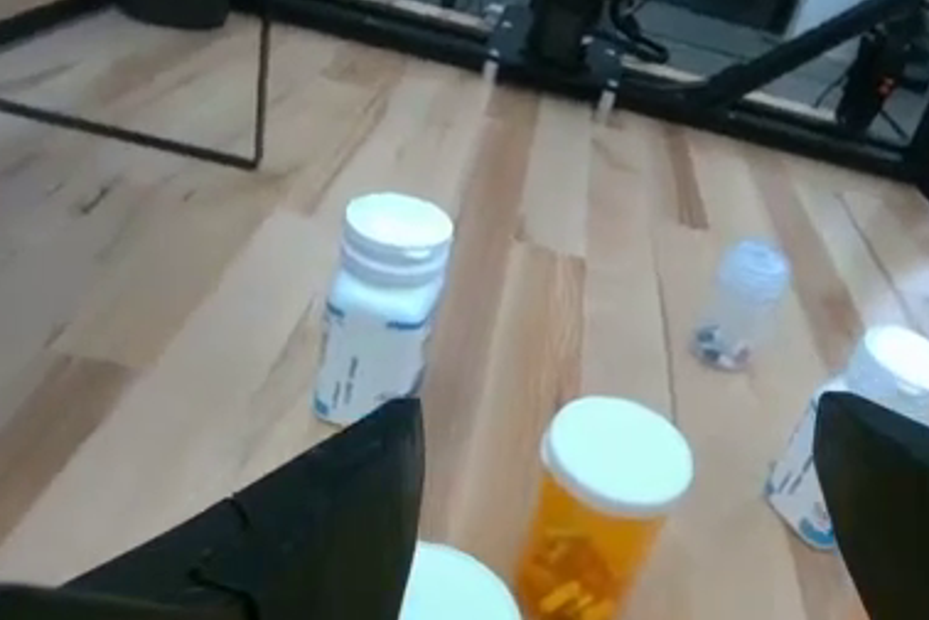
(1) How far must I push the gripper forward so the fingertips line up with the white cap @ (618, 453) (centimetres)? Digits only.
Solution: 10.8
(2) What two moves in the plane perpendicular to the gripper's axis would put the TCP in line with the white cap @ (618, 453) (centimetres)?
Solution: right: 1.1; down: 6.9
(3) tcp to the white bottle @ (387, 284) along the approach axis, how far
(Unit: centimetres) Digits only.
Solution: 16.4
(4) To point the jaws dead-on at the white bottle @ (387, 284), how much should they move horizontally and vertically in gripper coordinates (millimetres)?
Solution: left: 66; down: 36
